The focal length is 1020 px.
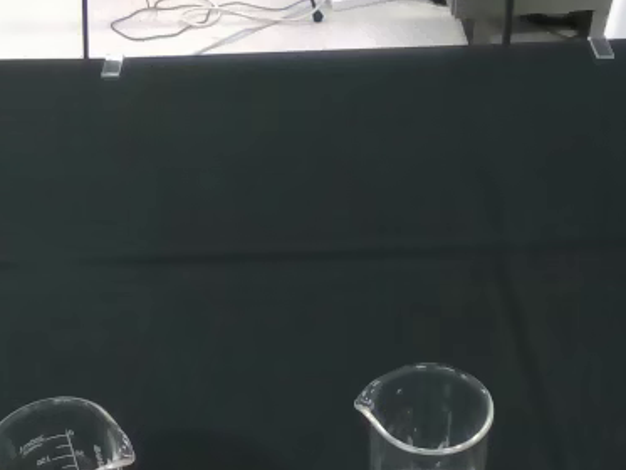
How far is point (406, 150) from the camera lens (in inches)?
36.35

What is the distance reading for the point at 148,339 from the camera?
0.731 m

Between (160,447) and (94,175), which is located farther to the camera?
(94,175)

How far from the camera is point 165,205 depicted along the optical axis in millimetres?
863

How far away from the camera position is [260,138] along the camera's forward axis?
944 mm

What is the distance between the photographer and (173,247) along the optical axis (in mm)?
817

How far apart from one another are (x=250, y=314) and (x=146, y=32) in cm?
191.5

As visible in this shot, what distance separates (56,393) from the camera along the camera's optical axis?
0.691 meters

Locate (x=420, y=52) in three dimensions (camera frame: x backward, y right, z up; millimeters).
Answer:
(-1069, 111, 188)

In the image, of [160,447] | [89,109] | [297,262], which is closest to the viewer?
[160,447]

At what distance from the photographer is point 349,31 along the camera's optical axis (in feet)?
8.374

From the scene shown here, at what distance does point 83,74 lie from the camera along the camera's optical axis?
1047 mm

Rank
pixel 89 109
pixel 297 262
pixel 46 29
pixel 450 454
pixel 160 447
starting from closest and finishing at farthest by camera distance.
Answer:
1. pixel 450 454
2. pixel 160 447
3. pixel 297 262
4. pixel 89 109
5. pixel 46 29

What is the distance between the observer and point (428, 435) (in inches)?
22.78

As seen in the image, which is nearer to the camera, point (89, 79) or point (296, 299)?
point (296, 299)

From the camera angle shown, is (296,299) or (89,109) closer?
(296,299)

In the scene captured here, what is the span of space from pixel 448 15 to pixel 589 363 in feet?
6.615

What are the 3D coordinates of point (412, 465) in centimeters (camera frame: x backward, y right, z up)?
(-52.8, 5.2, -12.1)

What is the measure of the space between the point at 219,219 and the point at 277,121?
159 mm

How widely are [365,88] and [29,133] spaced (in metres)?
0.320

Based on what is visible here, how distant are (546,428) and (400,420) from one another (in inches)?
5.19

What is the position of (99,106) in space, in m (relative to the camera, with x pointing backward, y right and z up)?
(-0.995, -0.203, 0.122)

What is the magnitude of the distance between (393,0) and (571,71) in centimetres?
171.0
